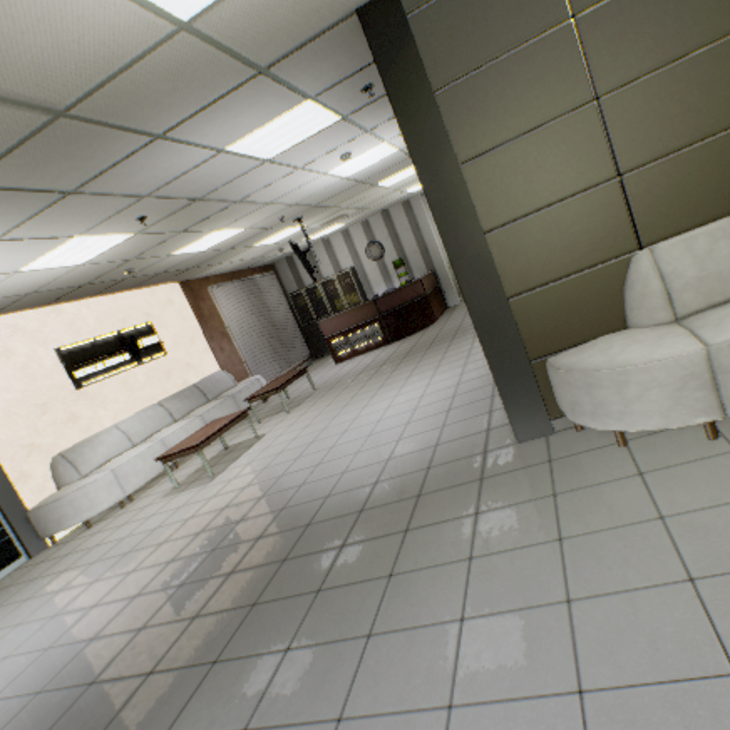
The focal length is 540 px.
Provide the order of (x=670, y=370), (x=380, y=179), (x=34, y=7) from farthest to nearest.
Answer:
(x=380, y=179), (x=670, y=370), (x=34, y=7)

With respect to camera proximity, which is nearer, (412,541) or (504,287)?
(412,541)

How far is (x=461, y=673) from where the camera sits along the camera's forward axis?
2.15 metres

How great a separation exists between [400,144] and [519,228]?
5.11 meters

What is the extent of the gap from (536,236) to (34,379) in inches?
306

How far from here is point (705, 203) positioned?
139 inches

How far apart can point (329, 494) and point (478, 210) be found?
108 inches

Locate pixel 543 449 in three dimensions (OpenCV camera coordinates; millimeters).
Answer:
(1328, 641, 3928)

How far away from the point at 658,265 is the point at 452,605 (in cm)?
254

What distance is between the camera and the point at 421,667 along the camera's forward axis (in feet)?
7.46

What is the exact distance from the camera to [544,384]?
13.4ft

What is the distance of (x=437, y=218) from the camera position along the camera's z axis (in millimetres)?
3962

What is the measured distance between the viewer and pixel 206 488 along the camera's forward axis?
6998mm

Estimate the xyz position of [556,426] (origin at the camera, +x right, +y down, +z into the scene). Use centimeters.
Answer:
(149, 49, 412)

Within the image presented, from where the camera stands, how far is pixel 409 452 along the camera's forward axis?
507 centimetres

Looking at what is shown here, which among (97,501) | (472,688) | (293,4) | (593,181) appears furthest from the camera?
(97,501)

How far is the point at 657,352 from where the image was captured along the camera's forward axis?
10.2 feet

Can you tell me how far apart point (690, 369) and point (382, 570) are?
213 centimetres

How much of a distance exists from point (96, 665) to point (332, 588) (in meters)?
1.77

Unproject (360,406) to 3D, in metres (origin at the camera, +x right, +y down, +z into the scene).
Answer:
(-0.06, 0.64, 7.96)

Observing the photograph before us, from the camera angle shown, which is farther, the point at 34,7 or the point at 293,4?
the point at 293,4

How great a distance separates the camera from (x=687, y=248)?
3479mm

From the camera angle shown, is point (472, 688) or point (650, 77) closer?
point (472, 688)
